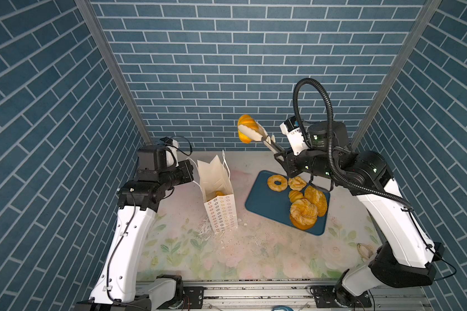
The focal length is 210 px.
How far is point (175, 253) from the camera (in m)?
0.862
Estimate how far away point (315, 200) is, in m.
0.963
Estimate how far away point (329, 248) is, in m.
0.882
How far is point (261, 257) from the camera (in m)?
0.850
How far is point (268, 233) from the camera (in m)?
0.919
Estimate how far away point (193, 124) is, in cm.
113.3
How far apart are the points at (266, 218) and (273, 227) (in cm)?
5.4
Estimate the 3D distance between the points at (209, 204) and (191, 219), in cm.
29.5
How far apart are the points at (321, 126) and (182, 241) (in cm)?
75.7
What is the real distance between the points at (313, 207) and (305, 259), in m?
0.215
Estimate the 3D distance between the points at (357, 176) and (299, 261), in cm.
58.9
